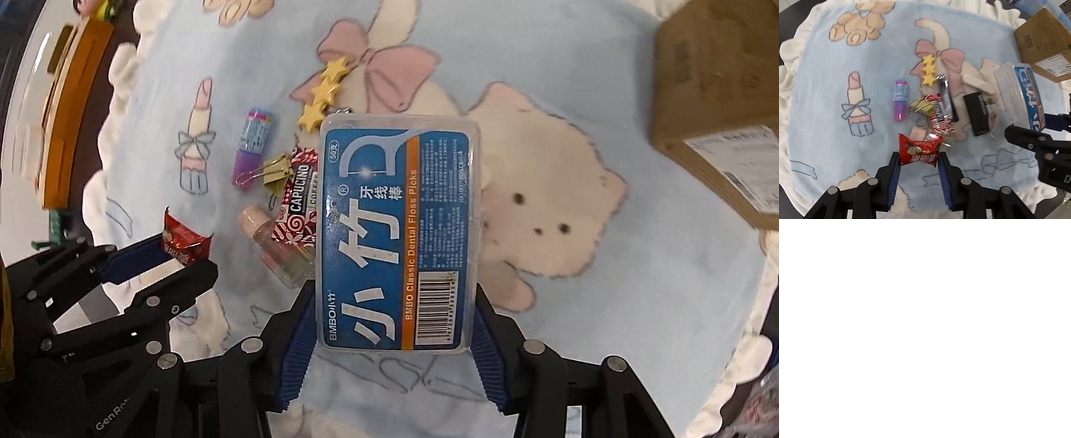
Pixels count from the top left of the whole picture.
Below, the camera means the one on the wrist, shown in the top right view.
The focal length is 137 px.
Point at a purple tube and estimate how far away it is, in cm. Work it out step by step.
Pixel: (900, 100)
Edge pixels: (899, 121), (901, 80)
Size in the image = √((901 − 899)² + (121 − 80)²) = 41 px
Actual size ≈ 5.3 cm
Depth = focal length × actual size ÷ size in the image = 137 × 5.3 ÷ 41 = 17.7 cm
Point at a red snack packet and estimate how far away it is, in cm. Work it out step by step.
Pixel: (919, 152)
Edge pixels: (899, 149), (938, 151)
Size in the image = √((938 − 899)² + (151 − 149)²) = 39 px
Actual size ≈ 3.2 cm
Depth = focal length × actual size ÷ size in the image = 137 × 3.2 ÷ 39 = 11.2 cm
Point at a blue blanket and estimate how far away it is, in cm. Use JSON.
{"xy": [831, 129], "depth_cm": 15.9}
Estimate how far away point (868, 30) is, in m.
0.17
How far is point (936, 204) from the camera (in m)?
0.17
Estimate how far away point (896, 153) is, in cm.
11.3
